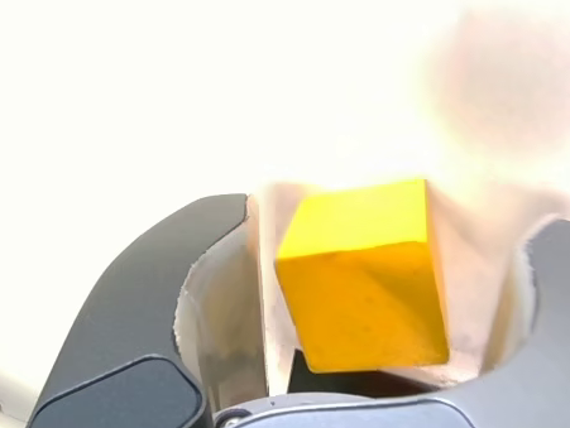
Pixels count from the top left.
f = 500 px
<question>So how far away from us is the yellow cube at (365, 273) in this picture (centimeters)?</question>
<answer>About 12.1 cm.</answer>
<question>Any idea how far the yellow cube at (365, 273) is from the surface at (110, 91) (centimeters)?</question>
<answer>About 10.6 cm.</answer>
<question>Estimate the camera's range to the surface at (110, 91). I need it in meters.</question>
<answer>About 0.165 m.</answer>
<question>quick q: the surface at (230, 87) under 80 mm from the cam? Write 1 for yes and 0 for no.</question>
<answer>0</answer>
